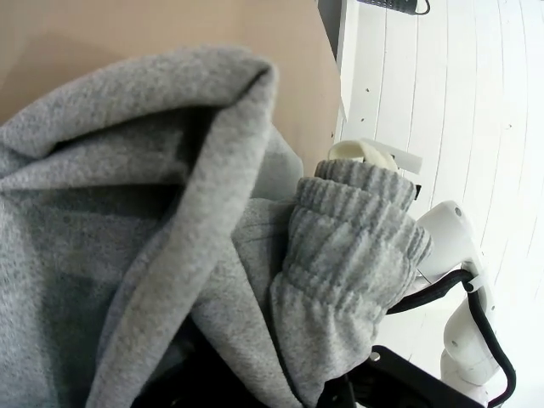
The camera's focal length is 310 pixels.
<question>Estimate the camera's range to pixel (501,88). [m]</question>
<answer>1.29 meters</answer>
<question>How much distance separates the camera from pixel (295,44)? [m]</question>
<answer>0.26 meters</answer>
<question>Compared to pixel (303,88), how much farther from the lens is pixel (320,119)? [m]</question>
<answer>0.16 meters</answer>
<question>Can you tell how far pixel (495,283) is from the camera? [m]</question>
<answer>1.52 meters</answer>
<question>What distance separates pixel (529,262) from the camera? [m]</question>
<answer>1.41 meters</answer>
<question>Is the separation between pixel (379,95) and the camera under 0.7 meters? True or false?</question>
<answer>false</answer>
